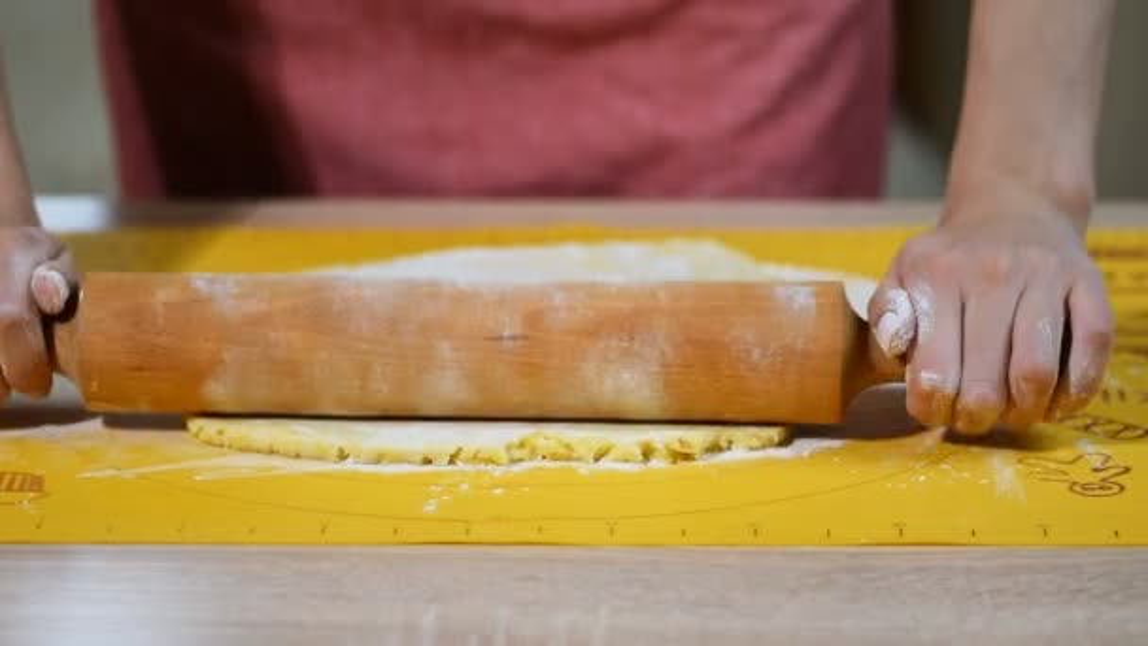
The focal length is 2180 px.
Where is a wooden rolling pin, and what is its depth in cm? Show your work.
Location: (467, 350)
Edges: (51, 335), (897, 365)
Span in the image = sqrt((897 - 51)^2 + (365 - 335)^2) = 847 px
Physical span ≈ 27.0 cm
Depth = focal length * physical span / span in the image = 2180 * 27.0 / 847 = 69.5 cm
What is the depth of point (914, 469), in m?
0.672
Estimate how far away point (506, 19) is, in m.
1.008
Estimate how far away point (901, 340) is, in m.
0.675
